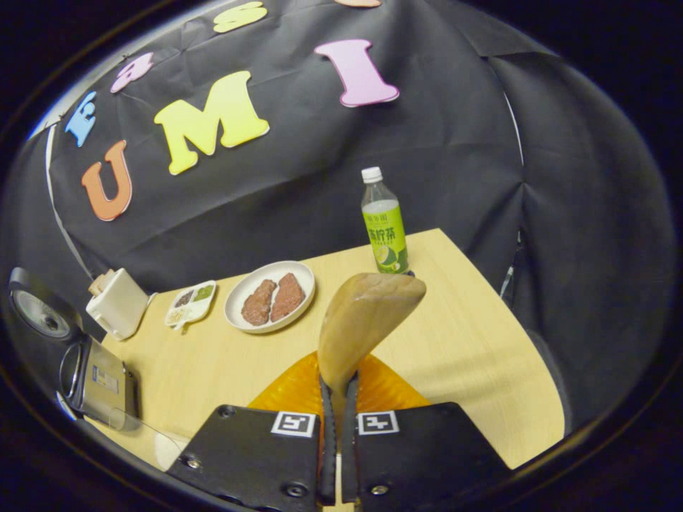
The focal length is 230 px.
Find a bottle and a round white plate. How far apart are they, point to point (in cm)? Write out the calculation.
Bottle: pixel (381, 214), depth ≈ 32.5 cm
Round white plate: pixel (277, 269), depth ≈ 50.6 cm
Offset in the image plane ≈ 22.2 cm
Depth offset = 50.6 - 32.5 = 18.1 cm
Straight-line distance = √(offset in the image plane² + depth offset²) = √(22.2² + 18.1²) = 28.6 cm
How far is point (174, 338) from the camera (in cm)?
40.8
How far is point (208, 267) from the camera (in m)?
0.696
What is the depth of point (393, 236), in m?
0.343
